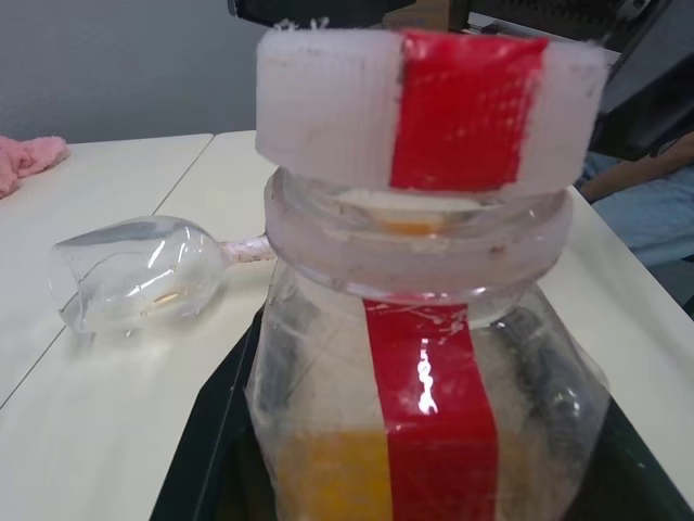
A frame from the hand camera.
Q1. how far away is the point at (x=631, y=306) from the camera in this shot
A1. 26.0cm

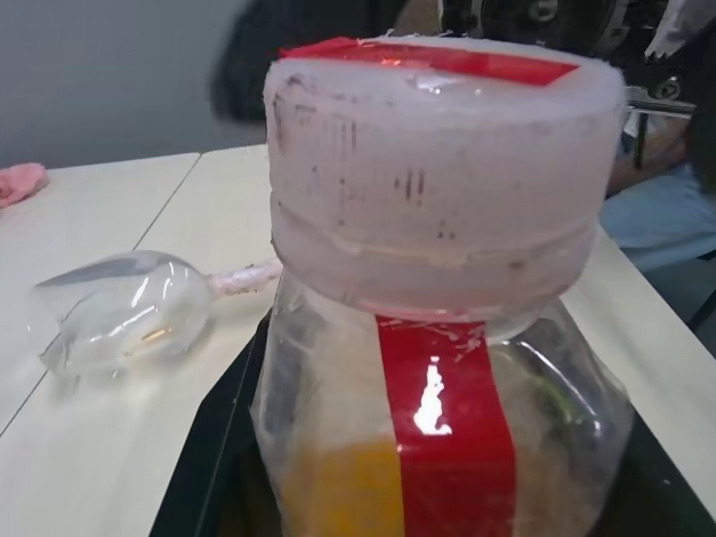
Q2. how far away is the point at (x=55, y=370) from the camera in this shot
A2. 26.2cm

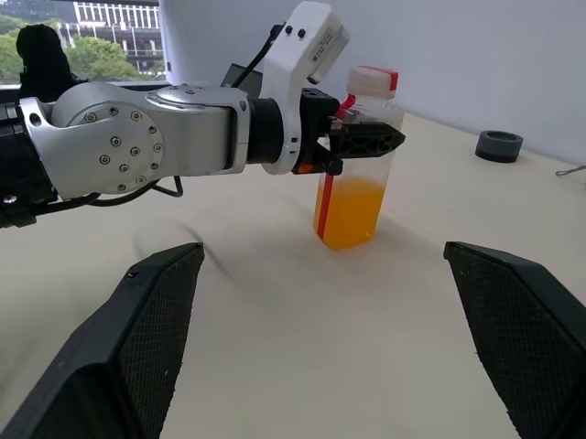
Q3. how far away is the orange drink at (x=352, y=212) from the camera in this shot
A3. 32.5cm

